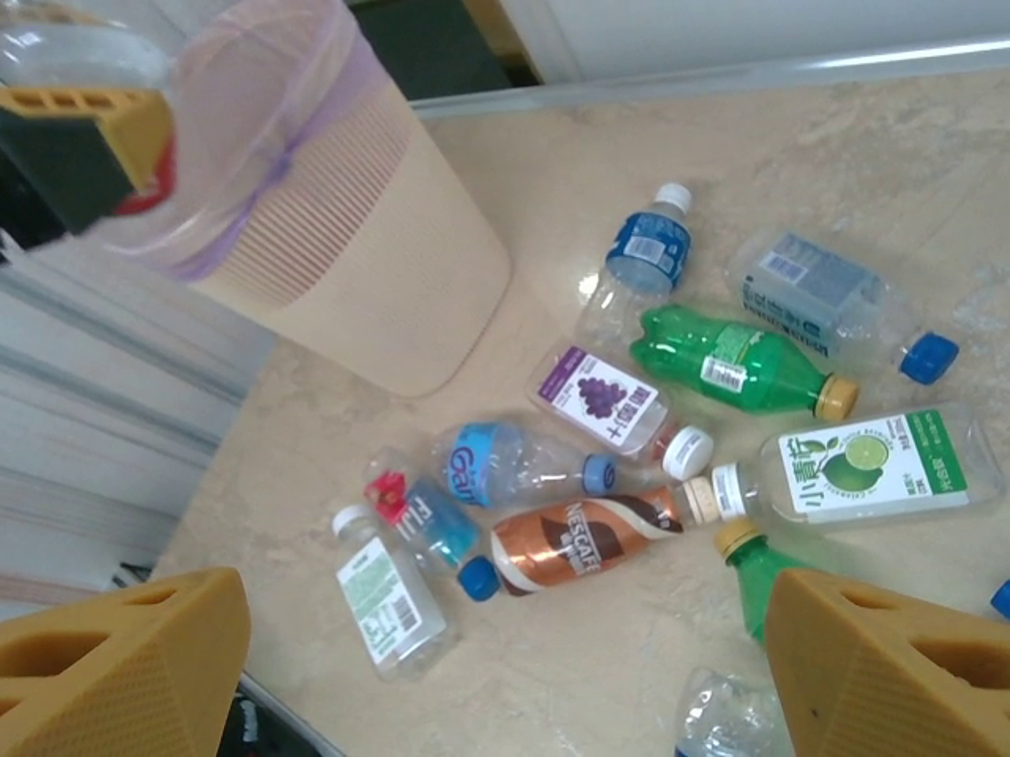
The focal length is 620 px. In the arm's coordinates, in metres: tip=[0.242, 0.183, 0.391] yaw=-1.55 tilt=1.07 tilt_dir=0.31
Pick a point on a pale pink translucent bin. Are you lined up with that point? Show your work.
Pale pink translucent bin: at (395, 268)
Going straight down, the gripper lands at: (794, 706)
Error right in the picture ≈ -0.221 m
Error up in the picture ≈ 0.320 m
Picture right, in the arm's axes = (cos(yaw), sin(yaw)) = (cos(-1.55), sin(-1.55)) = (0.021, -1.000)
Picture up, in the arm's axes = (-sin(yaw), cos(yaw)) = (1.000, 0.021)
Move = error right * picture right + error up * picture up = -0.221 * (0.021, -1.000) + 0.320 * (1.000, 0.021) = (0.315, 0.228) m
Goal = tip + move = (0.242, 0.183) + (0.315, 0.228) = (0.557, 0.411) m
Distance to move = sqrt(0.315^2 + 0.228^2) = 0.389 m
Lined up (within 0.02 m)? 0.389 >= 0.02, so no
